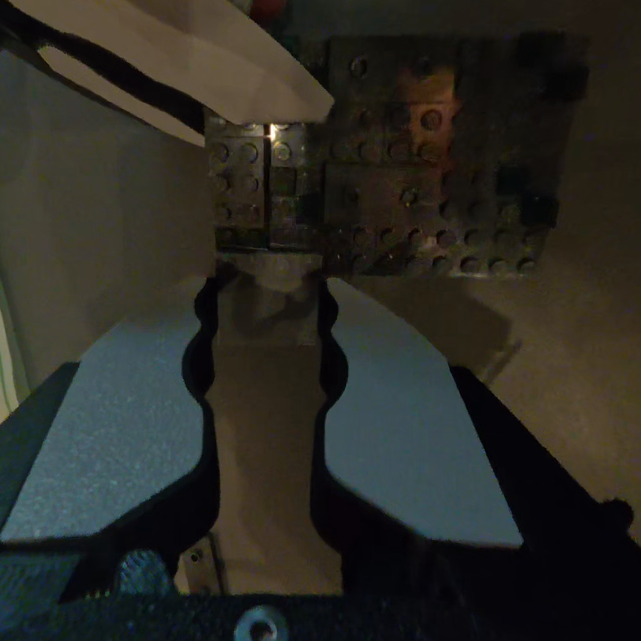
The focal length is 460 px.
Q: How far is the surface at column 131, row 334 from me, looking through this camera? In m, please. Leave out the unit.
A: 0.10
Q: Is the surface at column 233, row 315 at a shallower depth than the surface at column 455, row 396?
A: nope
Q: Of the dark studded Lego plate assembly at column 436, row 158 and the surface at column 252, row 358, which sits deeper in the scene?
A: surface at column 252, row 358
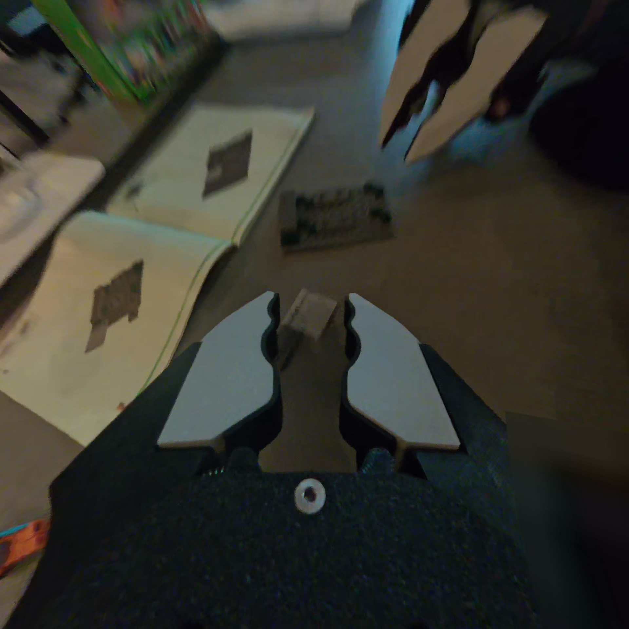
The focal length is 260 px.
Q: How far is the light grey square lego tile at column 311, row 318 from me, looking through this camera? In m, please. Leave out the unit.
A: 0.20
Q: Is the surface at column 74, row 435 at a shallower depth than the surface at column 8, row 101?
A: yep
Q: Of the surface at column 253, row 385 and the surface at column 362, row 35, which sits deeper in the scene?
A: surface at column 362, row 35
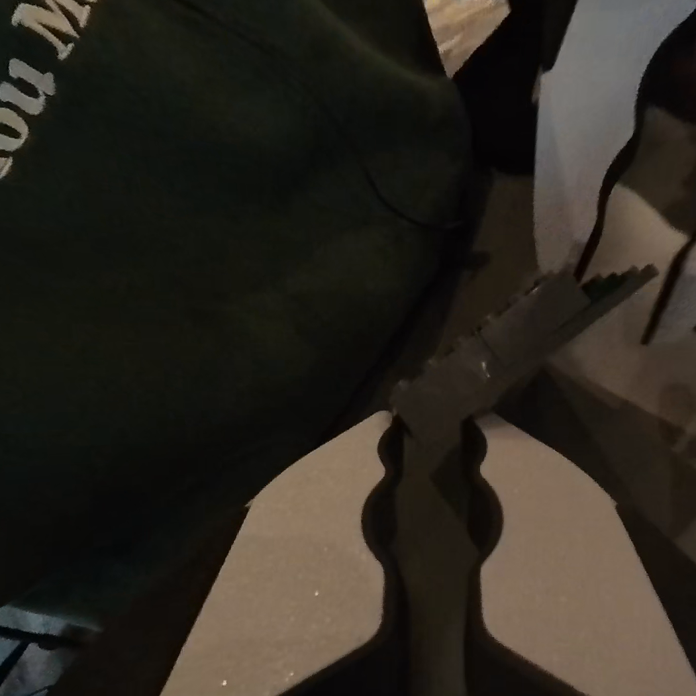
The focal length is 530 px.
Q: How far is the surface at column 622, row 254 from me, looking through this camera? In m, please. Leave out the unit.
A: 0.22
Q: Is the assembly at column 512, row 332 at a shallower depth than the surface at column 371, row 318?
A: yep
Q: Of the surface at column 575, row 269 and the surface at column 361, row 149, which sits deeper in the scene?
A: surface at column 361, row 149
